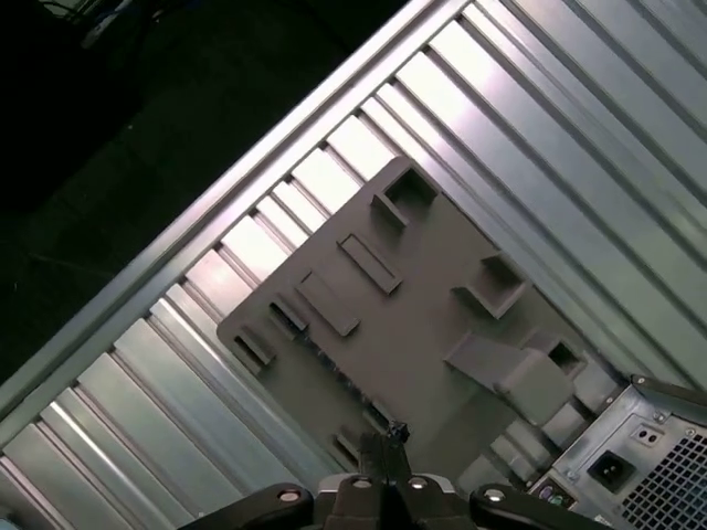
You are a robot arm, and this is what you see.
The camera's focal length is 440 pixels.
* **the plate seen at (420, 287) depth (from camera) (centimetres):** 34.9
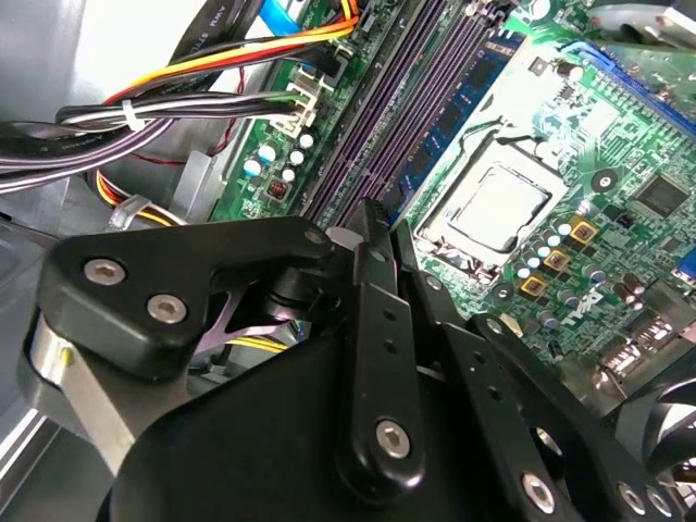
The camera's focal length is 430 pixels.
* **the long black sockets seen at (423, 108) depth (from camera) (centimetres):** 18.4
